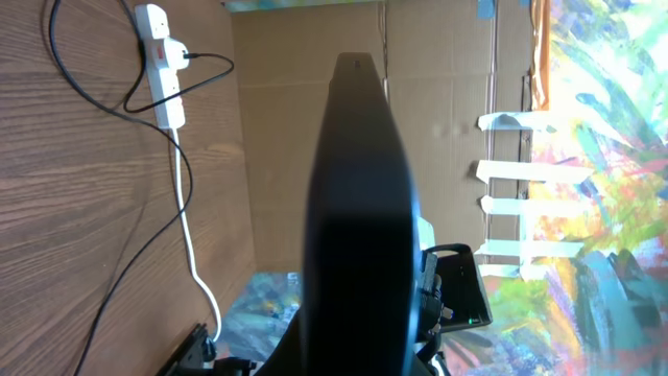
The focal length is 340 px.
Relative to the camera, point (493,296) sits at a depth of 111cm.
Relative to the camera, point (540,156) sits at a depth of 100cm.
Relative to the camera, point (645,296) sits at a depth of 107cm.
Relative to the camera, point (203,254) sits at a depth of 76cm.
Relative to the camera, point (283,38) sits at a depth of 99cm.
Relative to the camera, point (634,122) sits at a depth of 97cm.
